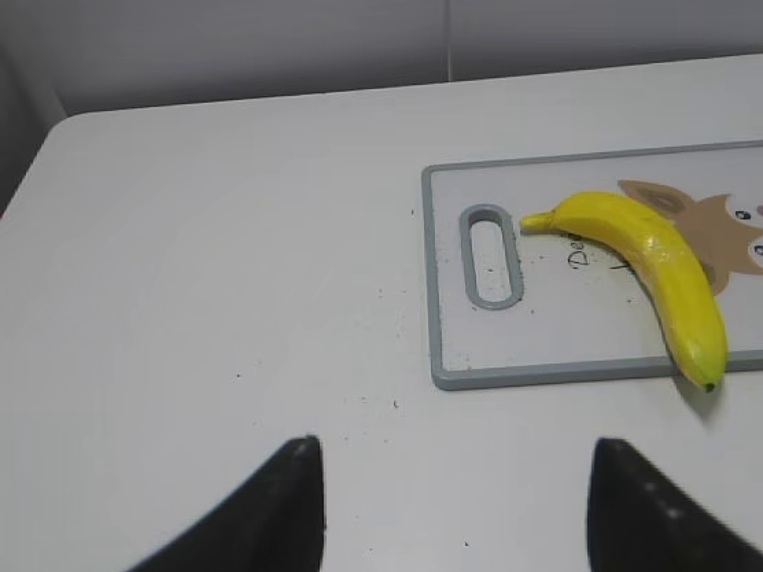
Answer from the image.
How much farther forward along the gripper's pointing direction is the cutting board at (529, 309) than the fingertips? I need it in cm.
33.3 cm.
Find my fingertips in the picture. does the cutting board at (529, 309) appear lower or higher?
Higher.
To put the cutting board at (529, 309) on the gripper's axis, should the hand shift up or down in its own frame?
Down.
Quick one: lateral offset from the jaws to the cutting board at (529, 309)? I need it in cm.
Right by 5.4 cm.
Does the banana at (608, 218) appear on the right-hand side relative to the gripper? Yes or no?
Yes.
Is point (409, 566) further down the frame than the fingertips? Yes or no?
Yes.
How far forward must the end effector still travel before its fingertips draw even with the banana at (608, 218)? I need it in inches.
14.6 in.
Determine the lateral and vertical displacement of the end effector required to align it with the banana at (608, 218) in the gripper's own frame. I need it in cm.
Right by 11.2 cm, down by 3.5 cm.
